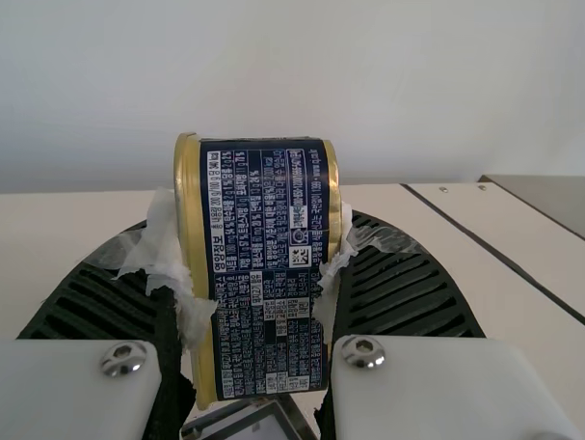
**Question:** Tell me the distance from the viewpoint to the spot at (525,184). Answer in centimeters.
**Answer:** 71.8 centimeters

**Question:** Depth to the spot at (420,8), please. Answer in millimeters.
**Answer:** 380 millimeters

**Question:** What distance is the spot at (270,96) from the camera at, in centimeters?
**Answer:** 37.5 centimeters

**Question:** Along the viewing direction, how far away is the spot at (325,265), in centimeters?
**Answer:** 10.9 centimeters

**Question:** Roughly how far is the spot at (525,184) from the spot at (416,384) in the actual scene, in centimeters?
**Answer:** 78.7 centimeters

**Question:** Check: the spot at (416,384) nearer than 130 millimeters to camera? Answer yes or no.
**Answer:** yes

